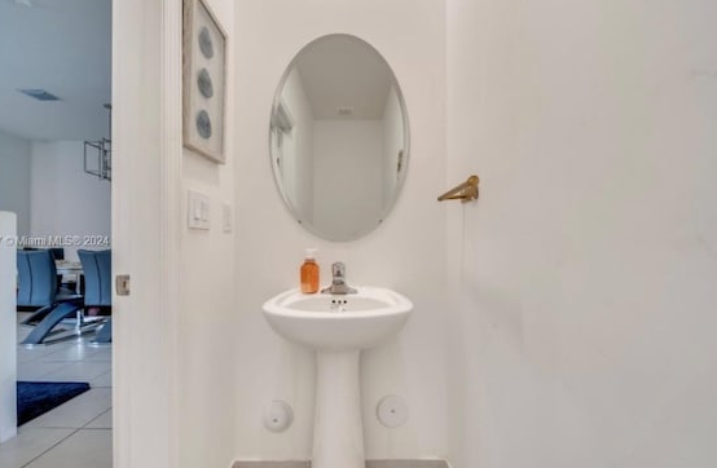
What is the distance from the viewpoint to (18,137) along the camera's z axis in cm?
523

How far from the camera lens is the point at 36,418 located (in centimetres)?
184

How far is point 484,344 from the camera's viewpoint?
102 centimetres

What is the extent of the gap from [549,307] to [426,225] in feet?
2.53

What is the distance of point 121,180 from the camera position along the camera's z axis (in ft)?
3.06

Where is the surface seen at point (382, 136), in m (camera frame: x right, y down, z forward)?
(0.10, -0.41, 1.47)

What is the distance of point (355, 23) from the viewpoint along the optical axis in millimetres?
1455

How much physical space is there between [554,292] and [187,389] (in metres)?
1.00

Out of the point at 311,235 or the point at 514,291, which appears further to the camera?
the point at 311,235

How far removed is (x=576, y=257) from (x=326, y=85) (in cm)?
121

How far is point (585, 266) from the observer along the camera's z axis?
1.95 feet

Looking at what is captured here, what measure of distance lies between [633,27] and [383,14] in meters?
1.17

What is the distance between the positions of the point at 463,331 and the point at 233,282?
90 centimetres

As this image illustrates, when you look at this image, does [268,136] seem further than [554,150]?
Yes

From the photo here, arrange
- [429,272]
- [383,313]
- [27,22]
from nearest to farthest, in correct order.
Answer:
1. [383,313]
2. [429,272]
3. [27,22]

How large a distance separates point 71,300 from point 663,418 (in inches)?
173

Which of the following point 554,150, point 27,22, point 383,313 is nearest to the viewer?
point 554,150

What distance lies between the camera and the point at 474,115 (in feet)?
3.68

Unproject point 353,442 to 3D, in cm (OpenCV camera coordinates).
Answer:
(-1, 71, 117)

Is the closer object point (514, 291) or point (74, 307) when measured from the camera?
point (514, 291)

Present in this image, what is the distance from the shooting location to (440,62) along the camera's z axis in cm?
145

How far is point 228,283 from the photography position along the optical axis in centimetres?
136

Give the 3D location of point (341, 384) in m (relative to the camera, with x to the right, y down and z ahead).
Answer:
(-0.06, 0.51, 1.18)
